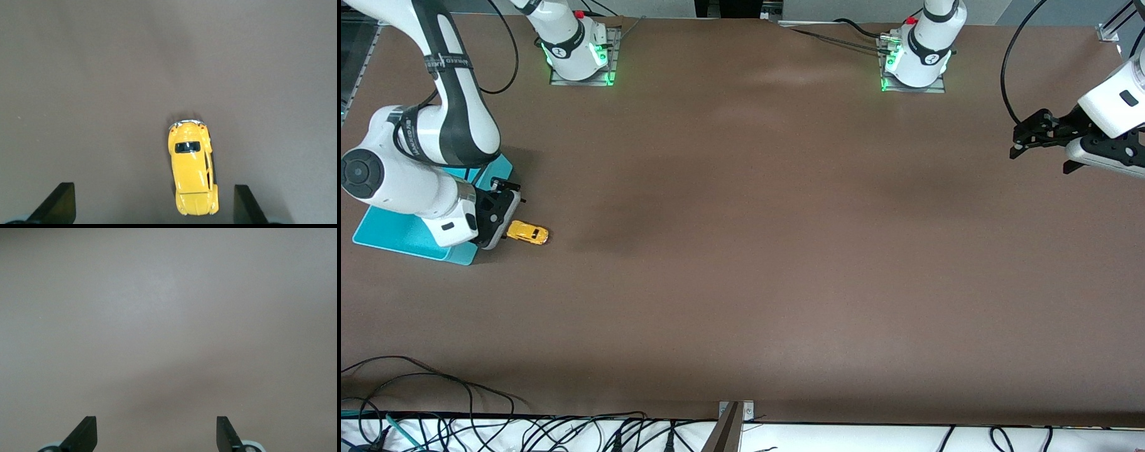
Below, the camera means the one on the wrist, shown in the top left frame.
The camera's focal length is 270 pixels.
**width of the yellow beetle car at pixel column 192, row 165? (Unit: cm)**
4.3cm

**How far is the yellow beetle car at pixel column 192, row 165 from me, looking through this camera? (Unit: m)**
0.270m

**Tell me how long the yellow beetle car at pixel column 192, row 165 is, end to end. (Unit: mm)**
100mm

